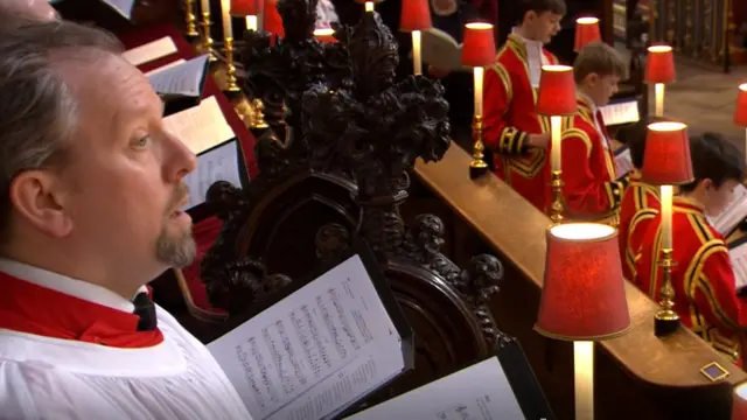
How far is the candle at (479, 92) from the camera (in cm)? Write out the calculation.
Edge pixels: (478, 66), (478, 117)
Actual size ≈ 17.6 cm
Size in pixels = 117 − 66 = 51 px
Focal length ≈ 1050 px
Distance = focal length × actual size ÷ size in pixels = 1050 × 17.6 ÷ 51 = 362.4 cm
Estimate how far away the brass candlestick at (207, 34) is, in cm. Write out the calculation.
Edge pixels: (202, 12), (212, 63)
Actual size ≈ 21.2 cm
Size in pixels = √((212 − 202)² + (63 − 12)²) = 52 px
Distance = focal length × actual size ÷ size in pixels = 1050 × 21.2 ÷ 52 = 428.1 cm
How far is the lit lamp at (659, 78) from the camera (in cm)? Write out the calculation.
Edge pixels: (660, 44), (660, 116)
Actual size ≈ 27.7 cm
Size in pixels = 116 − 44 = 72 px
Distance = focal length × actual size ÷ size in pixels = 1050 × 27.7 ÷ 72 = 404.0 cm
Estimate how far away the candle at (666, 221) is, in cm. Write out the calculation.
Edge pixels: (666, 185), (666, 249)
Actual size ≈ 15.4 cm
Size in pixels = 249 − 185 = 64 px
Distance = focal length × actual size ÷ size in pixels = 1050 × 15.4 ÷ 64 = 252.7 cm
